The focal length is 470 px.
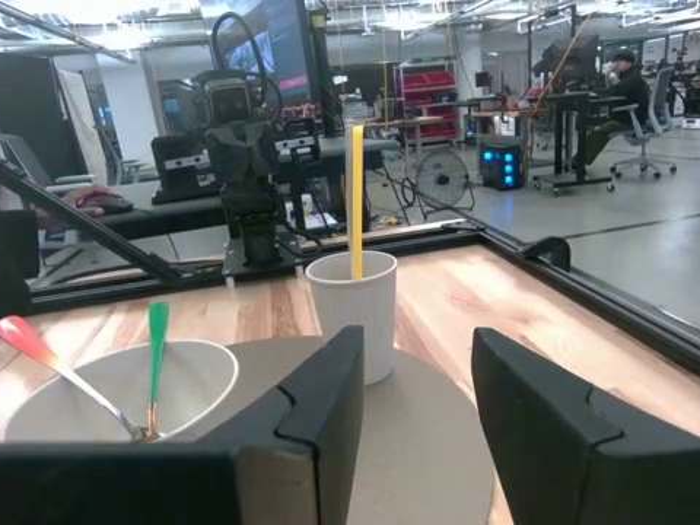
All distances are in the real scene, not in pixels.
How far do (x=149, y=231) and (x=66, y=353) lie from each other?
0.528 meters

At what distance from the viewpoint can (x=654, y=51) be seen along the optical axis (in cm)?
492.3

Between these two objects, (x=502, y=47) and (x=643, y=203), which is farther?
(x=502, y=47)

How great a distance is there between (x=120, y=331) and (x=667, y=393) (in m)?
0.613

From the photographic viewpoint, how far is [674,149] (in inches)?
214.82

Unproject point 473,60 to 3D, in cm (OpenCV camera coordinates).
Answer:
(127.8, -208.9, 482.3)

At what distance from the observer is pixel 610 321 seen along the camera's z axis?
0.493 metres

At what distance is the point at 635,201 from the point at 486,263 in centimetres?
405.0

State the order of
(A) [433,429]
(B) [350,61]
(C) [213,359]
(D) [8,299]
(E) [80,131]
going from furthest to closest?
1. (B) [350,61]
2. (E) [80,131]
3. (D) [8,299]
4. (C) [213,359]
5. (A) [433,429]

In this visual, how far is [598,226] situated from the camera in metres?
3.457

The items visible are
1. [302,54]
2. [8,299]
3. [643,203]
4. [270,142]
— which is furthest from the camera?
[643,203]

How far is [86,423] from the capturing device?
1.318 ft

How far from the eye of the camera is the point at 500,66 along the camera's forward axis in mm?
4761

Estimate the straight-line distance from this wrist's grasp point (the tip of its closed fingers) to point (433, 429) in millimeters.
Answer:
285

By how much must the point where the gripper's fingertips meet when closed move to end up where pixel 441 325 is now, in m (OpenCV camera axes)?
(0.088, 0.053, 0.425)

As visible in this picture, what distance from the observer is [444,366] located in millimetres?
451

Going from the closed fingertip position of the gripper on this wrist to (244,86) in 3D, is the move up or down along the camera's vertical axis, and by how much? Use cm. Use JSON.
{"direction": "up", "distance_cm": 22.9}

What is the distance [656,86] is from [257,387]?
5778mm

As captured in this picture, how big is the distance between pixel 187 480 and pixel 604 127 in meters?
5.255

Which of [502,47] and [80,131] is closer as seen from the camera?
[80,131]

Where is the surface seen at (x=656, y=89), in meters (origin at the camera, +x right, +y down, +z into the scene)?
(3.232, -1.820, 4.781)

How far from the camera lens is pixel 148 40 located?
4.201m

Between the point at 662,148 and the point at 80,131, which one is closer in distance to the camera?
the point at 80,131

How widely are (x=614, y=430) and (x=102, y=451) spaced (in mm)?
58

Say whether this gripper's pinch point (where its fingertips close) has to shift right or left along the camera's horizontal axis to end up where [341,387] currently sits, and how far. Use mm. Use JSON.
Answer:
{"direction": "left", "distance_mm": 17}

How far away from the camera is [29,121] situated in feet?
10.628

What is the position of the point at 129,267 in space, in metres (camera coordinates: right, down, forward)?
(-0.376, 0.009, 0.824)
